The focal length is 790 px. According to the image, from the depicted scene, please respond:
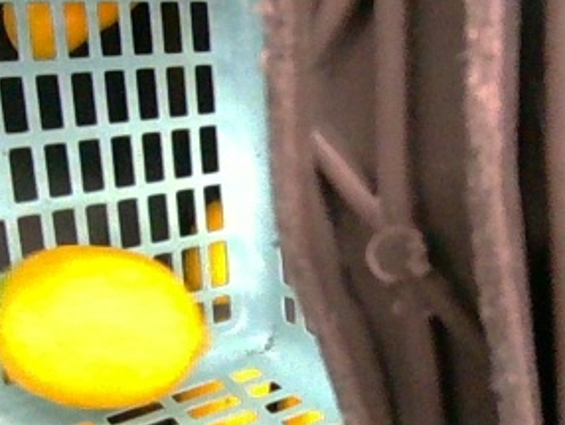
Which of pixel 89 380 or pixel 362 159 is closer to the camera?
pixel 362 159

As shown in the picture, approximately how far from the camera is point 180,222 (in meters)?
0.362

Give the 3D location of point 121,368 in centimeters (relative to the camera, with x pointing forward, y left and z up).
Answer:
(30.7, 6.0, -5.9)

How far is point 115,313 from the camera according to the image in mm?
305

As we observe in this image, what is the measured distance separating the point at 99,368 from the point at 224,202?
9.9cm

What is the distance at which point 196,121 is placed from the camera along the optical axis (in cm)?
35.8

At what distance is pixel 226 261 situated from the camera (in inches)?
14.71

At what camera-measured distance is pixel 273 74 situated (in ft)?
0.254

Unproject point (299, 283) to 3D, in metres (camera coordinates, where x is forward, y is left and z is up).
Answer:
(0.079, -0.002, -0.007)

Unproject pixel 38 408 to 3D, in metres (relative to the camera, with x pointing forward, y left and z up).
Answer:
(0.338, 0.100, -0.081)

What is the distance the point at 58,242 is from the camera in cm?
33.6

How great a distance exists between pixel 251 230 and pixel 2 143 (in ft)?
0.365

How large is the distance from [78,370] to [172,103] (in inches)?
4.75

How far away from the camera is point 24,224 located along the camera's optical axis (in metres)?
0.329

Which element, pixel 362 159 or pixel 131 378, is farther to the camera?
pixel 131 378

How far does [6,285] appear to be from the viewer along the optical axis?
309 mm

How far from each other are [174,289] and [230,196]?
0.062 meters

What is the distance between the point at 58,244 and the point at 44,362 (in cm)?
5.5

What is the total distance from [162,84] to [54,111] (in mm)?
46

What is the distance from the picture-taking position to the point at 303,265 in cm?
7.8
